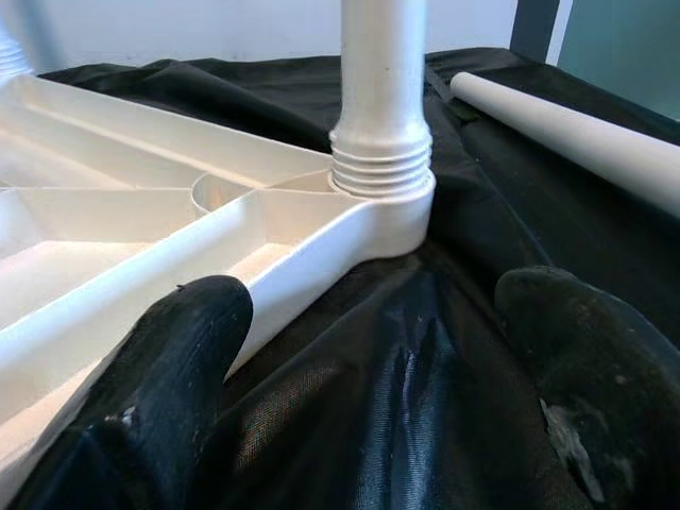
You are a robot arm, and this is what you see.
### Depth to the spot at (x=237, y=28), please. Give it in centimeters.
about 59.1cm

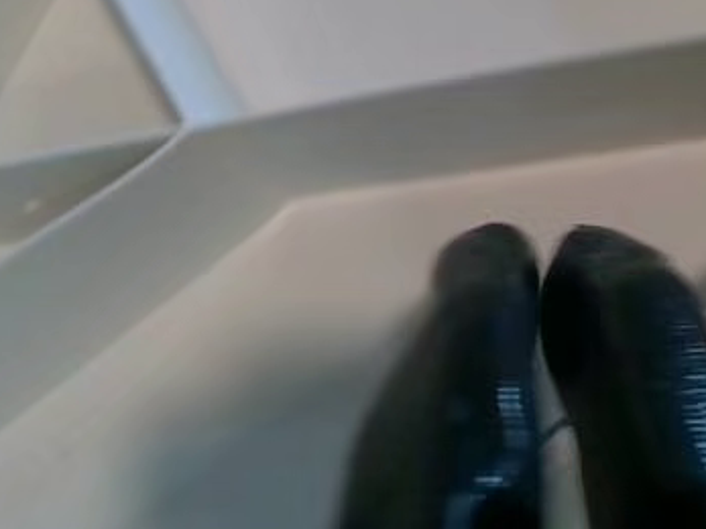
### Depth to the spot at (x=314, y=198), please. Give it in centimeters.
about 14.6cm

